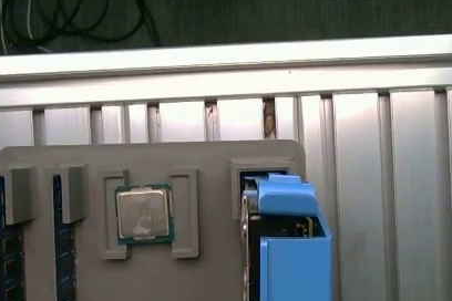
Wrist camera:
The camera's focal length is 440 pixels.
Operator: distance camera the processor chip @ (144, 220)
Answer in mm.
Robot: Approximately 282 mm.
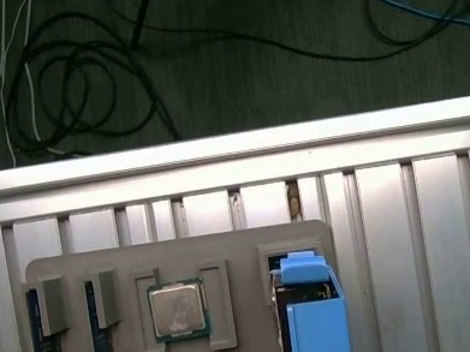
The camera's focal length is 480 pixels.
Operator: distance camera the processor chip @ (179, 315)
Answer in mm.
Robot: Approximately 307 mm.
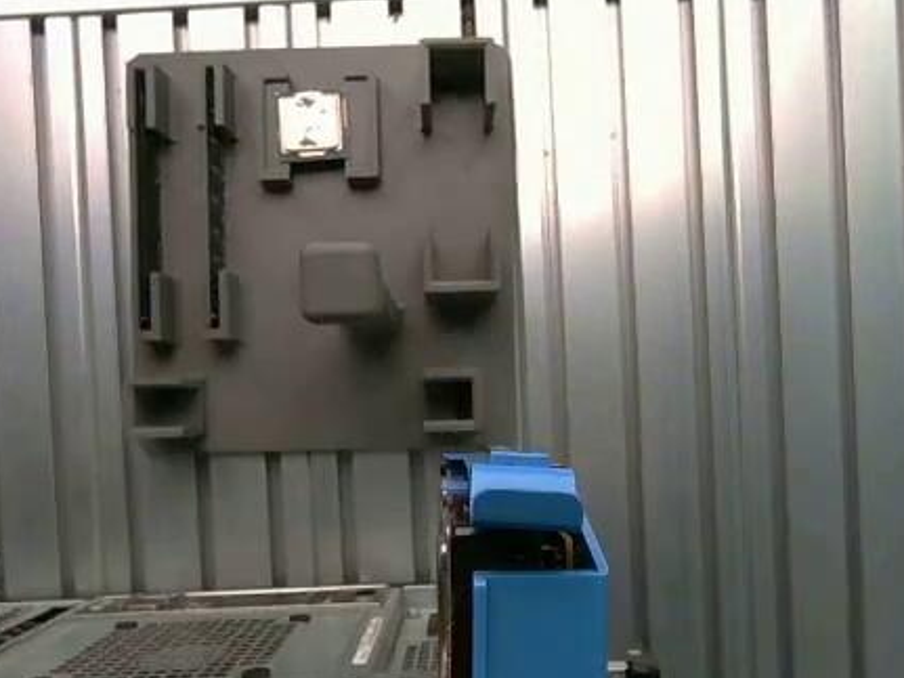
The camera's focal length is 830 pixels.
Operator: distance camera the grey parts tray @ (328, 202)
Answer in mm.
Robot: Approximately 448 mm.
